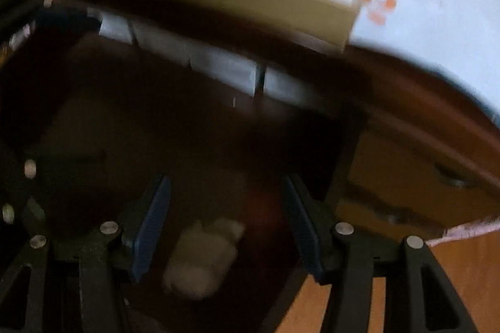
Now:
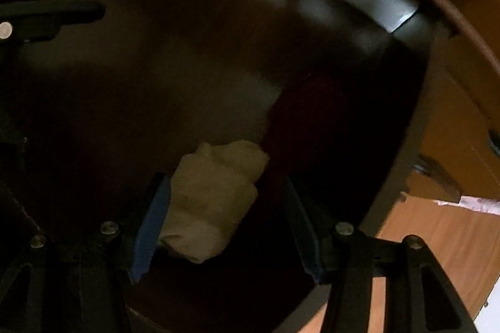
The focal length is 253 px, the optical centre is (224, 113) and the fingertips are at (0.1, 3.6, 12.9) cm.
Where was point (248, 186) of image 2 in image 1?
[231, 247]
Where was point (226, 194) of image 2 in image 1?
[215, 252]
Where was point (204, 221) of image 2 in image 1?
[200, 269]
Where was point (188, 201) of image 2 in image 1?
[188, 255]
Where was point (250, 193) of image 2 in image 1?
[232, 252]
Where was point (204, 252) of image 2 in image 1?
[203, 291]
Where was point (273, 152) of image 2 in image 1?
[247, 222]
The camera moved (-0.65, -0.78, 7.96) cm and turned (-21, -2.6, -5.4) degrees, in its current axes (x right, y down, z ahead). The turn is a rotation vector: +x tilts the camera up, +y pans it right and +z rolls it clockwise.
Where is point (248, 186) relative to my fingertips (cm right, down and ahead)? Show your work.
Same point in image 1: (231, 247)
Lens distortion: too large to triangulate
Estimated depth ≈ 14.8 cm
Right of the camera = (x - centre x) × depth / focal length = (248 - 224) × 14.8 / 253 = 1.4 cm
Down from the camera = (y - centre y) × depth / focal length = (186 - 113) × 14.8 / 253 = 4.3 cm
Offset = (right, down, depth) - fingertips = (1.4, 4.3, 14.8) - (0.1, 3.6, 12.9) = (1.3, 0.7, 1.9) cm
Between the fingers? no
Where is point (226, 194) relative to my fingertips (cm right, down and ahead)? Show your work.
Same point in image 1: (215, 252)
Lens distortion: too large to triangulate
Estimated depth ≈ 14.3 cm
Right of the camera = (x - centre x) × depth / focal length = (226 - 224) × 14.3 / 253 = 0.1 cm
Down from the camera = (y - centre y) × depth / focal length = (194 - 113) × 14.3 / 253 = 4.6 cm
Offset = (right, down, depth) - fingertips = (0.1, 4.6, 14.3) - (0.1, 3.6, 12.9) = (0.0, 1.0, 1.4) cm
Between the fingers? maybe
